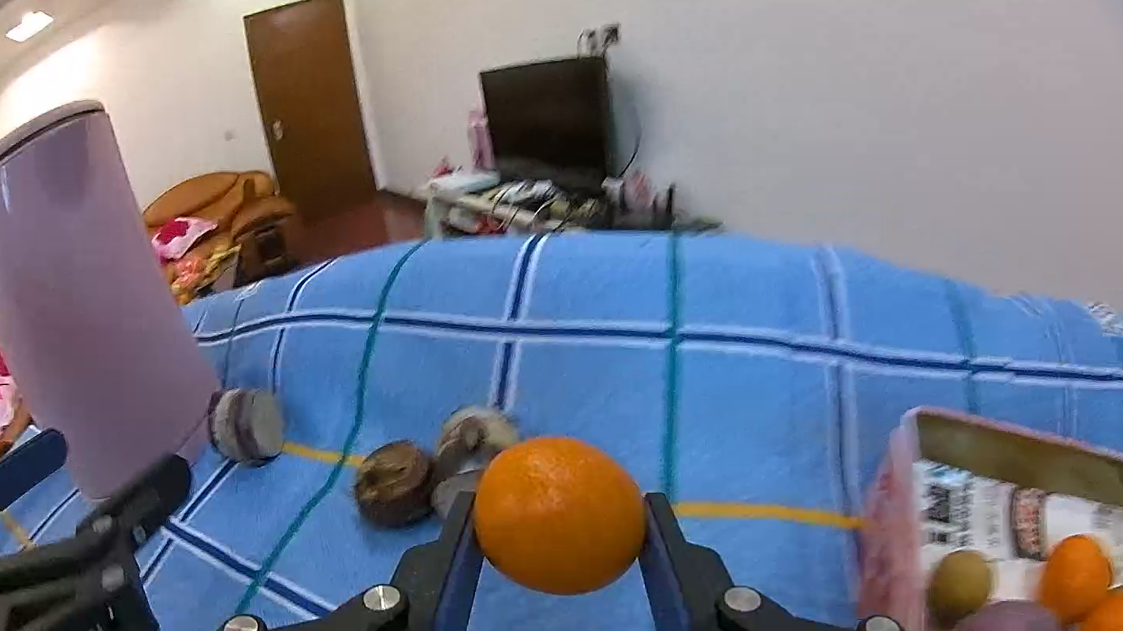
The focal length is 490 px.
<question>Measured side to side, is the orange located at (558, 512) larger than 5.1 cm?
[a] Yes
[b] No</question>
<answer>[b]</answer>
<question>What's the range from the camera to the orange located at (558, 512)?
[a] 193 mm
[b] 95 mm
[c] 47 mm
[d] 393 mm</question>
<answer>[b]</answer>
